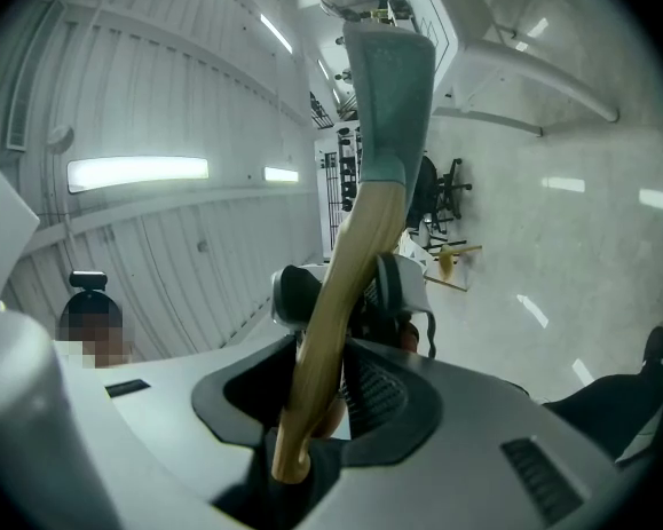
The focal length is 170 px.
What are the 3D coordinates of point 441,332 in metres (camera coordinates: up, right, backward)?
(-0.983, 1.575, -2.212)

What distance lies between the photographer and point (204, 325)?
1776 mm

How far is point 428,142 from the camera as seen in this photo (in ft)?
8.092

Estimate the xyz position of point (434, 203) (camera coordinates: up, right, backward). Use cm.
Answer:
(71.3, 122.5, -181.9)

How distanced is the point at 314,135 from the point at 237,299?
459.2cm

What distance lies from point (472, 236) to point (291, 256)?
3.365 meters

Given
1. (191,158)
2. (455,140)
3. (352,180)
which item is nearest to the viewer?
(191,158)

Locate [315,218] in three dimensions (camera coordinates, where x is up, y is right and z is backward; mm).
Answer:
(1453, -492, -5223)

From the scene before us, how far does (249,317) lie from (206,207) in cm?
177.1

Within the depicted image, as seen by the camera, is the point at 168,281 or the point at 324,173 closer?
the point at 168,281

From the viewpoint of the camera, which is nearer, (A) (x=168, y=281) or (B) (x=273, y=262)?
(A) (x=168, y=281)

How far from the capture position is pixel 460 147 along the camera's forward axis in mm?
1483

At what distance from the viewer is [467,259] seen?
64.66 inches

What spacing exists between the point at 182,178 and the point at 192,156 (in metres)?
0.660

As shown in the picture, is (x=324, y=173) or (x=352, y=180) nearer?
(x=352, y=180)

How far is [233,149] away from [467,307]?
11.721 ft

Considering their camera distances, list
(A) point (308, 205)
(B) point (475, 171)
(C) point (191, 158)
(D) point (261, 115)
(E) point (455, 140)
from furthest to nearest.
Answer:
(A) point (308, 205) > (D) point (261, 115) > (E) point (455, 140) > (B) point (475, 171) > (C) point (191, 158)

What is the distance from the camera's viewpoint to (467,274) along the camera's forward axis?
1.639 metres

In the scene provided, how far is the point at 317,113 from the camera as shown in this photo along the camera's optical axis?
649.2 cm

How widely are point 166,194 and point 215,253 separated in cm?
92.4

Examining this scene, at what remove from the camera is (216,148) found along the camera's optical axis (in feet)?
5.564

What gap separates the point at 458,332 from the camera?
173.2 cm

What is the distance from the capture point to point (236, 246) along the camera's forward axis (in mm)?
2283
